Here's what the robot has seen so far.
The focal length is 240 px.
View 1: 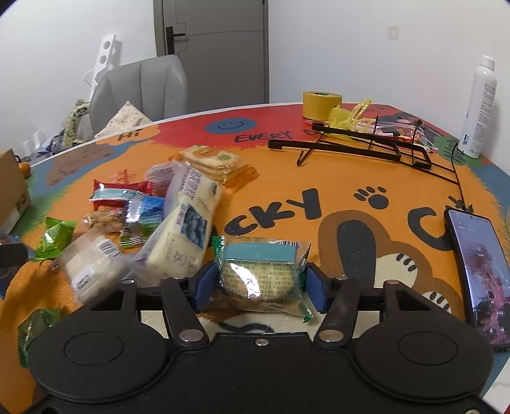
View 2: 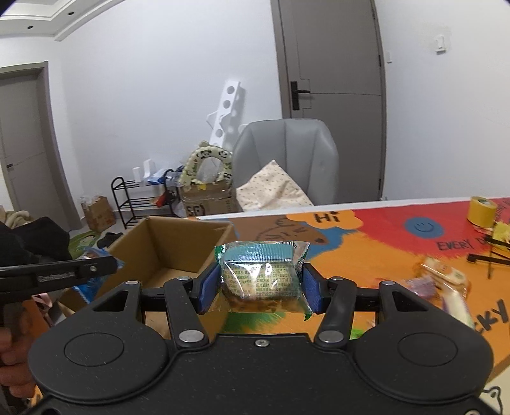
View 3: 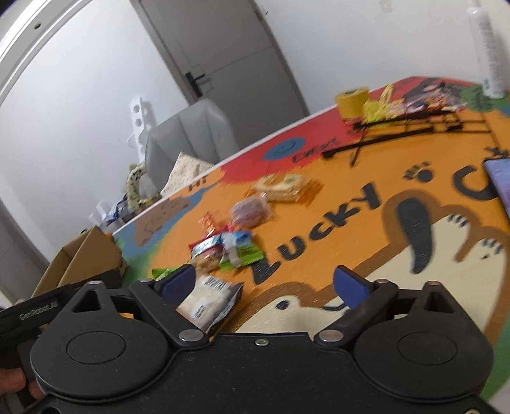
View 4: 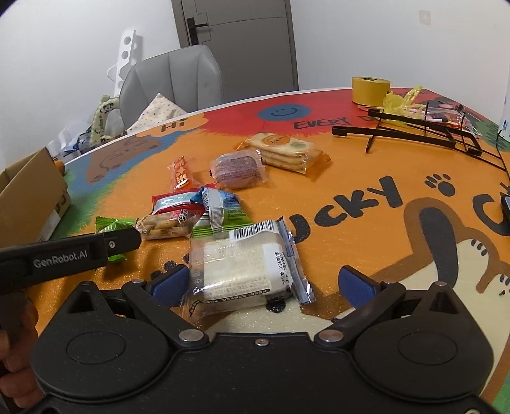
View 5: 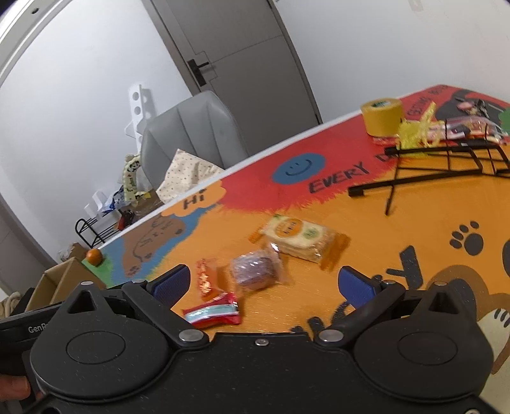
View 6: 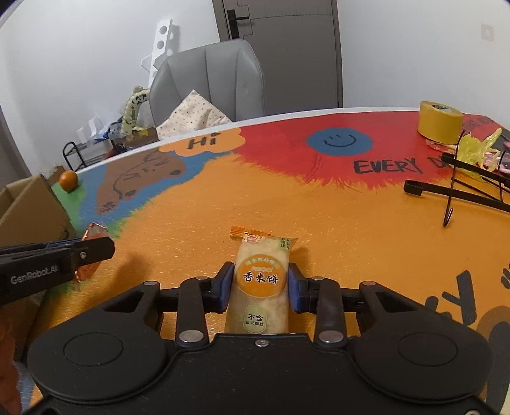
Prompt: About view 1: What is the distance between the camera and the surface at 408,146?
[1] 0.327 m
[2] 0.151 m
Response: 1

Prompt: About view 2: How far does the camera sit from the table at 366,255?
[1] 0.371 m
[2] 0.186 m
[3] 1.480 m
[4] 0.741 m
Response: 1

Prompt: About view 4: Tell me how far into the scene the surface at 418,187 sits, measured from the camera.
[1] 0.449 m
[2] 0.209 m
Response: 2

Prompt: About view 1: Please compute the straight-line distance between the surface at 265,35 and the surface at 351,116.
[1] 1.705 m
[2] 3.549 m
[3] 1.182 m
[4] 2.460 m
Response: 1

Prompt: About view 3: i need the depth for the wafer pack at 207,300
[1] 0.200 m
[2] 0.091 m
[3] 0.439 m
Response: 1

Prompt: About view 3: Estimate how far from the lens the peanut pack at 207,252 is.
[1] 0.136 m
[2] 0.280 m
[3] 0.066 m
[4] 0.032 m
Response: 2

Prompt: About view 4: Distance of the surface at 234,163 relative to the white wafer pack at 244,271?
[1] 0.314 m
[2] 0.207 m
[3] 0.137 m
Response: 3

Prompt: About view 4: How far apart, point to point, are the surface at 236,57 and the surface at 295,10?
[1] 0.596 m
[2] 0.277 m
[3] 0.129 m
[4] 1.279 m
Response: 1

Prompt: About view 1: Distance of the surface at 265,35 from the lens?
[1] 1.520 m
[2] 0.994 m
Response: 1

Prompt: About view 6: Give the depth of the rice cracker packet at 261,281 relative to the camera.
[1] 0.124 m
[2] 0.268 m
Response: 1

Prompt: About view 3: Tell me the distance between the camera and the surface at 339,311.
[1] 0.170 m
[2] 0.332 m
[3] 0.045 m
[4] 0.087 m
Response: 1

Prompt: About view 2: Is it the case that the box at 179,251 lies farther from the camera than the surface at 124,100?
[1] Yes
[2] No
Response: 2

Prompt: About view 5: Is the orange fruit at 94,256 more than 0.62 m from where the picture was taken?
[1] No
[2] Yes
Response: 1

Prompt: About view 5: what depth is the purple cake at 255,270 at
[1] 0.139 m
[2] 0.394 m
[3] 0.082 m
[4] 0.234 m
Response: 4

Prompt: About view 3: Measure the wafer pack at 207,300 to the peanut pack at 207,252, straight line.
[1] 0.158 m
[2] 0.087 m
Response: 2

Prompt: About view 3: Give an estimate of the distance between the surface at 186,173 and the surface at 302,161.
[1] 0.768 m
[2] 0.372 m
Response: 1

